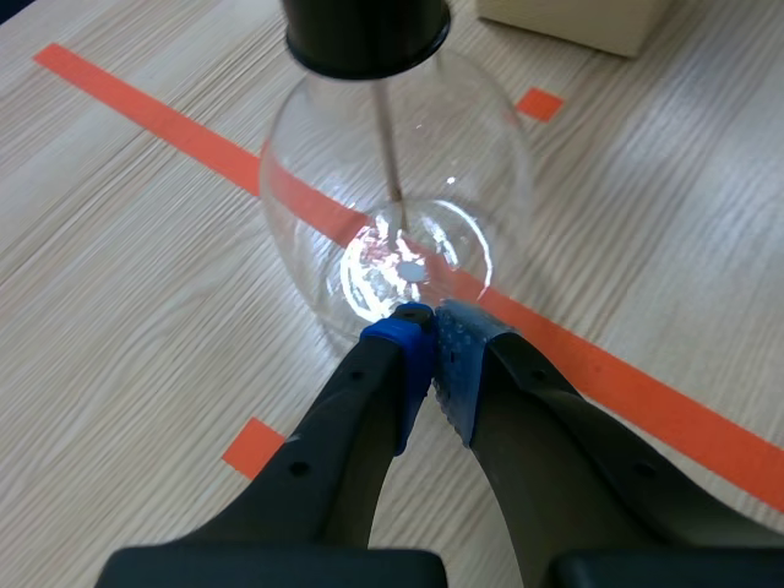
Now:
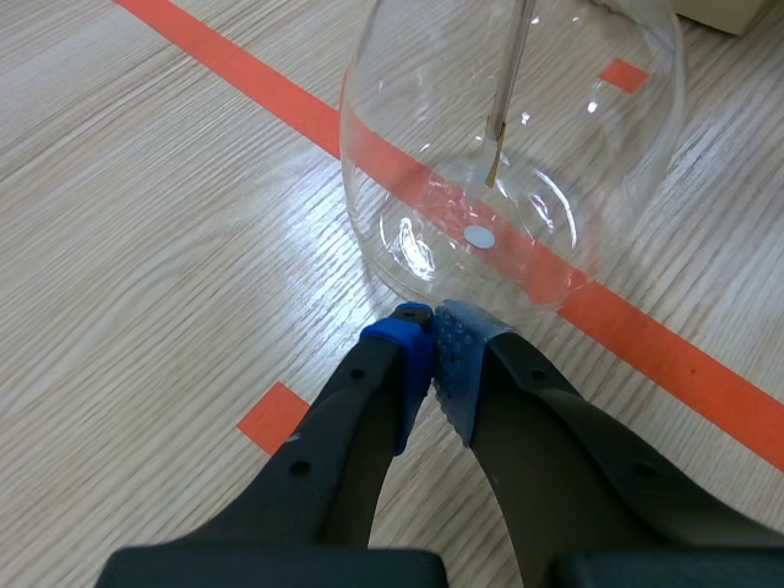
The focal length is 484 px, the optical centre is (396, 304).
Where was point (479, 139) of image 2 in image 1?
[409, 183]
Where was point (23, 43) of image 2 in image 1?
[23, 146]
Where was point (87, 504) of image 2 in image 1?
[109, 533]
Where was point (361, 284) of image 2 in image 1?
[316, 326]
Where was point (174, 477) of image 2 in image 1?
[175, 504]
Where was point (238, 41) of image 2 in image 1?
[200, 119]
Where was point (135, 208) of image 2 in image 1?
[126, 281]
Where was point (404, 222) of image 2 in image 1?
[347, 268]
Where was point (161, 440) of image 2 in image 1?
[162, 475]
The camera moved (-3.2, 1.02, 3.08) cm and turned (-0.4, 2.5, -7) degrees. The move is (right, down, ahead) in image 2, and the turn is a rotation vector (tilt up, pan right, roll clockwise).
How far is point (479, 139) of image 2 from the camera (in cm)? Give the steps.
In image 1: (409, 183)
Lens distortion: small
Corrected for the turn = (409, 183) rotated by (0.4, -2.5, 7) degrees = (403, 181)
Disparity in x = 403 - 479 = -76 px
Pixels from centre = 403 - 396 = 7 px
Depth = (focal length * move right - pixels from centre * move ahead) / disparity = (484 * (-3.2) - 7 * 3.08) / (-76) = (-1548.8 - 21.56) / (-76) = -1570.36 / (-76) = 20.7 cm
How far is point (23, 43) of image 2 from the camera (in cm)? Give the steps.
In image 1: (23, 146)
Lens distortion: small
Corrected for the turn = (23, 146) rotated by (0.4, -2.5, 7) degrees = (11, 89)
Disparity in y = 89 - 43 = 46 px
Pixels from centre = 89 - 304 = -215 px
Depth = (focal length * move down - pixels from centre * move ahead) / disparity = (484 * 1.02 - (-215) * 3.08) / 46 = (493.68 - (-662.2)) / 46 = 1155.88 / 46 = 25.1 cm
